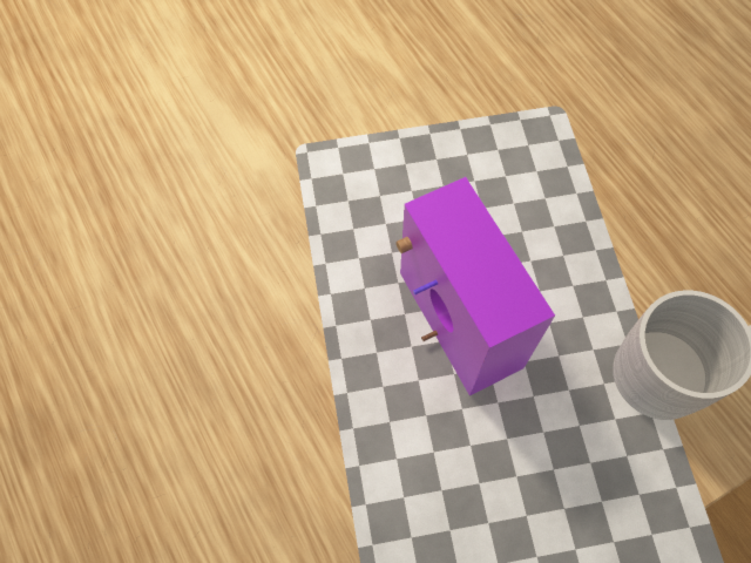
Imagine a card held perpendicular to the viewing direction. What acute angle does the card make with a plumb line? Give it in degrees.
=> 66
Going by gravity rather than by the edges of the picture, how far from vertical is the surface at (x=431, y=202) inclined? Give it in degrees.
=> 90
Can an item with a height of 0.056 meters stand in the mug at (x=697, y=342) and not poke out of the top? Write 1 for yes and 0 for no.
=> 1
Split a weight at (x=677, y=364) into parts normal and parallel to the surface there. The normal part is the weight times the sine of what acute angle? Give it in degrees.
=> 90
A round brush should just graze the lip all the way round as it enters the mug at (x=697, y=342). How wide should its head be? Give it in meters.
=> 0.085
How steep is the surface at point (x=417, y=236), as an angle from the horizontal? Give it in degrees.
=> 88
